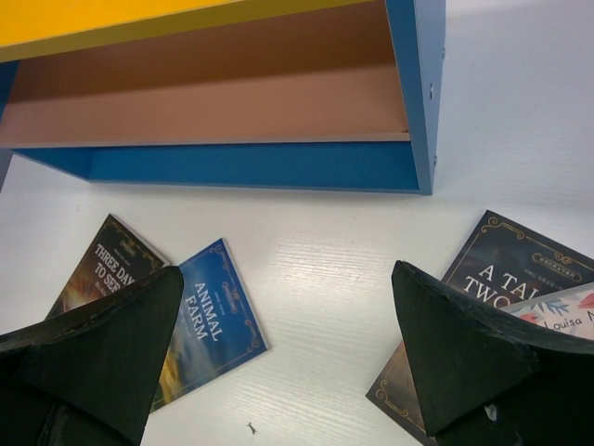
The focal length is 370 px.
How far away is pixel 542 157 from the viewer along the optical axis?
1.138ft

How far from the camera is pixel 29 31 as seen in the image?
8.50 inches

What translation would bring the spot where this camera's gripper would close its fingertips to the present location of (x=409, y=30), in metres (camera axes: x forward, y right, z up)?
(0.013, 0.055, 0.106)

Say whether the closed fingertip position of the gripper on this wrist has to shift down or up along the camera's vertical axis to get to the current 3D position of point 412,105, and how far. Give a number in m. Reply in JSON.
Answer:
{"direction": "up", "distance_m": 0.091}

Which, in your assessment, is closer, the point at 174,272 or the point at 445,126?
the point at 174,272

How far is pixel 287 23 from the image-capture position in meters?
0.312

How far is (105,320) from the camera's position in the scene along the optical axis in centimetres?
9.0

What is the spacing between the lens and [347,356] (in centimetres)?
36.9

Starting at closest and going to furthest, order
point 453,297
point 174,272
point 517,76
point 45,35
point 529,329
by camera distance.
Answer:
1. point 529,329
2. point 453,297
3. point 174,272
4. point 45,35
5. point 517,76

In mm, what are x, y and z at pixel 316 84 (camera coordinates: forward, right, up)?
(290, 15, 112)

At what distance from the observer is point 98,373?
0.087m

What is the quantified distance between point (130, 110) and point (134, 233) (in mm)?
194

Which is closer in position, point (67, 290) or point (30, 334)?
point (30, 334)

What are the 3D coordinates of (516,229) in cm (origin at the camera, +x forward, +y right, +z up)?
(32.5, 19.5, -0.4)

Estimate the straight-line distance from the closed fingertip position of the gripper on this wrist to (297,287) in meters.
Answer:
0.262

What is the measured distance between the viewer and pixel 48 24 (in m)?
0.210

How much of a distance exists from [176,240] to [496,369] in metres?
0.454

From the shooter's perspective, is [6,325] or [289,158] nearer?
[289,158]

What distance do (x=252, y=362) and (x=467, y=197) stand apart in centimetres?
28.6

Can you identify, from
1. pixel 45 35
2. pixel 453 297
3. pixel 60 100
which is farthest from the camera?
pixel 60 100

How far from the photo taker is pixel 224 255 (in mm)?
442

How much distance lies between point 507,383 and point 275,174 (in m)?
0.391

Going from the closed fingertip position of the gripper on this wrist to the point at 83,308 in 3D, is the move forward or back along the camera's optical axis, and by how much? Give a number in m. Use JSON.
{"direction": "back", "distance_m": 0.052}

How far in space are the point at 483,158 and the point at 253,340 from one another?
0.306m

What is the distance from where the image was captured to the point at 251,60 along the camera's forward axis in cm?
31.9

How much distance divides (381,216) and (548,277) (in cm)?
15.8

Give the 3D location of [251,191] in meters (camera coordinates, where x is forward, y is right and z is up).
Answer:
(0.458, -0.059, 0.042)
